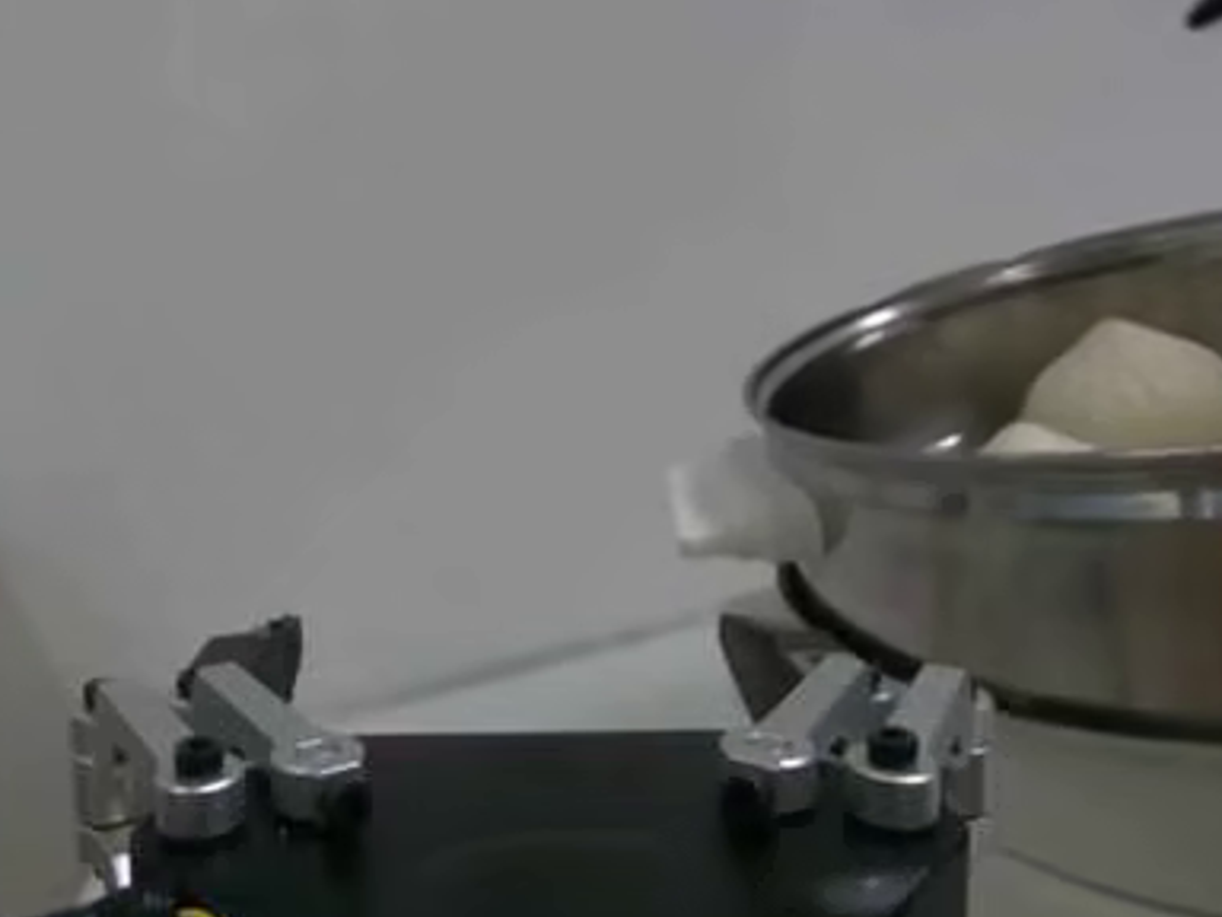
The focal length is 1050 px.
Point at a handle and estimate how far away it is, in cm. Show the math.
Pixel: (743, 511)
Edges: (672, 516), (804, 494)
Size in the image = √((804 − 672)² + (516 − 494)²) = 134 px
Actual size ≈ 4.7 cm
Depth = focal length × actual size / size in the image = 1050 × 4.7 / 134 = 36.8 cm
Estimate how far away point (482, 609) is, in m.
0.72
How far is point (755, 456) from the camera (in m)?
0.37
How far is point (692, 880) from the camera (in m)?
0.14
